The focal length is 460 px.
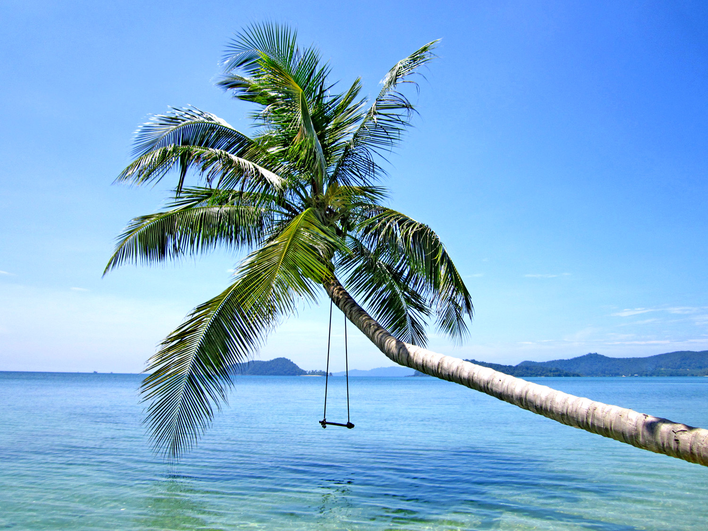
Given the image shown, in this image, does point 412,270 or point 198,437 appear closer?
point 412,270

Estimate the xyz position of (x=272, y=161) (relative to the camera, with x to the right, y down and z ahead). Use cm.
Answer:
(-131, -167, 743)

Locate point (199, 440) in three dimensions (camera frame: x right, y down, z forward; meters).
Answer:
(-4.89, 5.56, 14.69)

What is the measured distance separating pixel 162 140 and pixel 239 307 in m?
3.61

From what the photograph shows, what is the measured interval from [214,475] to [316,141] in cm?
764

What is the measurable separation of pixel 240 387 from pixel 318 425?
44.1 meters

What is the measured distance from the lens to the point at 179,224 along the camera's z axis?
273 inches

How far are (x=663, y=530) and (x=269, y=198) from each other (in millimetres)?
7386

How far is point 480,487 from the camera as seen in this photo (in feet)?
29.3

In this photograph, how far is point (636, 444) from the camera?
3.01 m

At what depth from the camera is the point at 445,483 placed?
9.23 m

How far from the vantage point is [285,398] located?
38438 millimetres

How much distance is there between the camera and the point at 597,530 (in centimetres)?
660

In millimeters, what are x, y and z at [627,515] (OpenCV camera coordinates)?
(4291, 3924, 7273)

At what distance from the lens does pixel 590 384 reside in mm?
77688

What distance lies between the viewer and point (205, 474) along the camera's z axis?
9953 mm

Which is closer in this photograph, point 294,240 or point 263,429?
point 294,240

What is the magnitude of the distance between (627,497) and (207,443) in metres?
11.1

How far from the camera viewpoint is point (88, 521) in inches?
272

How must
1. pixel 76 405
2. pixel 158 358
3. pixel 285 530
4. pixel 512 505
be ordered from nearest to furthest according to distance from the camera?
1. pixel 158 358
2. pixel 285 530
3. pixel 512 505
4. pixel 76 405

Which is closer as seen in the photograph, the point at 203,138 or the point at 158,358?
the point at 158,358

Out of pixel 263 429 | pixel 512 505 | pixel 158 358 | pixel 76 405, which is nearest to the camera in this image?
pixel 158 358

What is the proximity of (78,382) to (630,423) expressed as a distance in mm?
87920
